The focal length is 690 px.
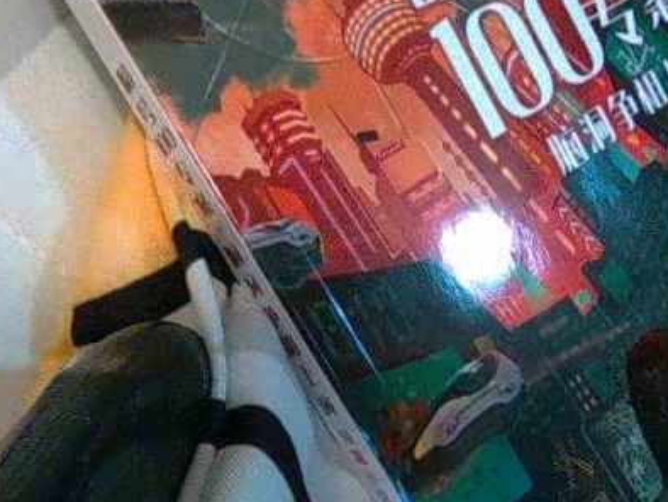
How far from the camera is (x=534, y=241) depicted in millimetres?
126

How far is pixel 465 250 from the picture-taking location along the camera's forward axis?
0.12 metres

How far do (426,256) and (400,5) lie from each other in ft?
0.14

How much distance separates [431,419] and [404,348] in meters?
0.01

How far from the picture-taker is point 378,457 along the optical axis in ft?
0.35

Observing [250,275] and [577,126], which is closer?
[250,275]

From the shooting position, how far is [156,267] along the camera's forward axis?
11.0cm

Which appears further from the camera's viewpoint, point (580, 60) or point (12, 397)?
point (580, 60)

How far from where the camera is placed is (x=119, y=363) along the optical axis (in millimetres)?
78

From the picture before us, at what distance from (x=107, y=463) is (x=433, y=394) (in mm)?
59

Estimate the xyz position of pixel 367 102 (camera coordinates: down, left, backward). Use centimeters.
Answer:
(-2.4, -0.5, -11.5)

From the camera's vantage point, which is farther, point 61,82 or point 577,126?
point 577,126

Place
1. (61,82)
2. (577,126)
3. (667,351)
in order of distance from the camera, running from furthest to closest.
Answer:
1. (577,126)
2. (61,82)
3. (667,351)

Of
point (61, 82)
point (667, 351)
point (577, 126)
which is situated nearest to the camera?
point (667, 351)

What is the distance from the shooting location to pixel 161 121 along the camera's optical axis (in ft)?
0.34

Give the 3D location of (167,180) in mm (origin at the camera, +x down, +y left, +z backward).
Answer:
(-11, 26, -111)

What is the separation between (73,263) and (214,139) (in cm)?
2.9

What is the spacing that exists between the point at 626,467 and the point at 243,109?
0.314 feet

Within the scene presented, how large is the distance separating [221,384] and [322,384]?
1.8 cm

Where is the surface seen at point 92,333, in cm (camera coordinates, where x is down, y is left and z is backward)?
(1.2, 3.6, -10.3)

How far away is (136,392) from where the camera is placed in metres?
0.07

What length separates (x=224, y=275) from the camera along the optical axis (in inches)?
4.25

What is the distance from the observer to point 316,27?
0.11 meters
